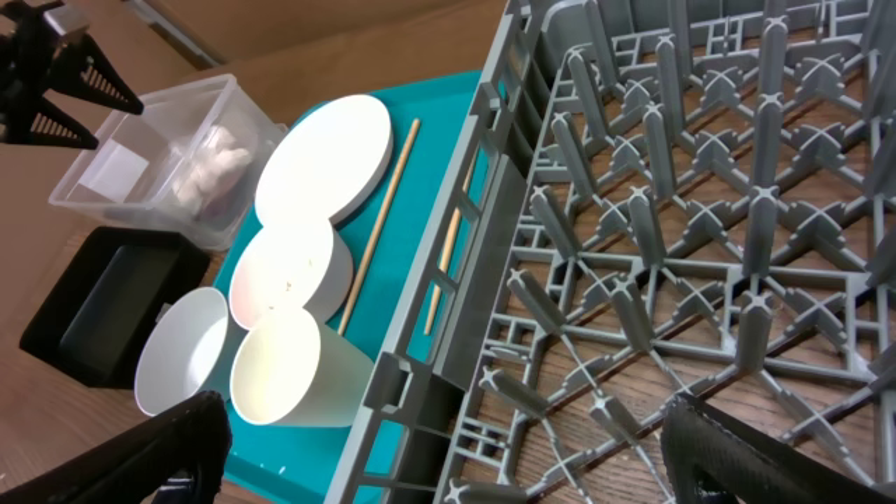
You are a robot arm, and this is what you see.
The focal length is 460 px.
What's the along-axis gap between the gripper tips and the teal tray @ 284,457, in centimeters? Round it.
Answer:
Close to 19 cm.
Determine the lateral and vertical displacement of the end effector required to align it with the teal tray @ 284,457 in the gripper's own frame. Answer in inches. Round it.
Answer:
It's 5 in left and 9 in down in the gripper's frame.
